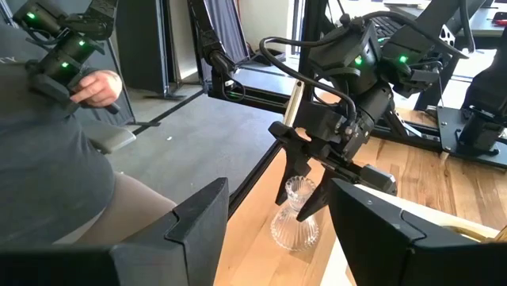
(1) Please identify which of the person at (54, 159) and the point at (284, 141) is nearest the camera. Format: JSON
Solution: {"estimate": "point at (284, 141)"}
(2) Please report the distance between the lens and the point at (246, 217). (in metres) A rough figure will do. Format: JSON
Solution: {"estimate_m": 0.39}
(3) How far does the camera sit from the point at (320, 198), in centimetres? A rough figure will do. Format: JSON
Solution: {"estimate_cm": 32}
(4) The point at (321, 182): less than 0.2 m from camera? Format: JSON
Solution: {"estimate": false}
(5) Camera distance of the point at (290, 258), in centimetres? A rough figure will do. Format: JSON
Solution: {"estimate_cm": 34}
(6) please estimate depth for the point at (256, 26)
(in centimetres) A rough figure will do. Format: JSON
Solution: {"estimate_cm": 333}
